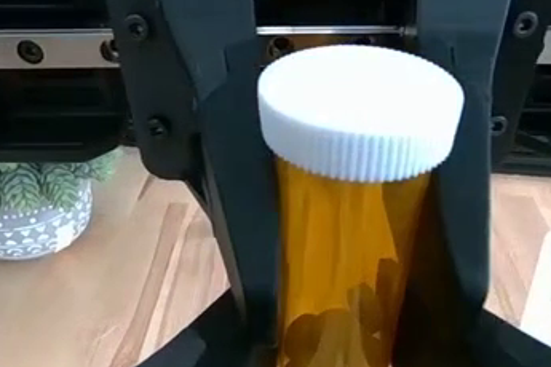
fingertips → the orange medicine bottle at (350, 257):
3.4 cm.
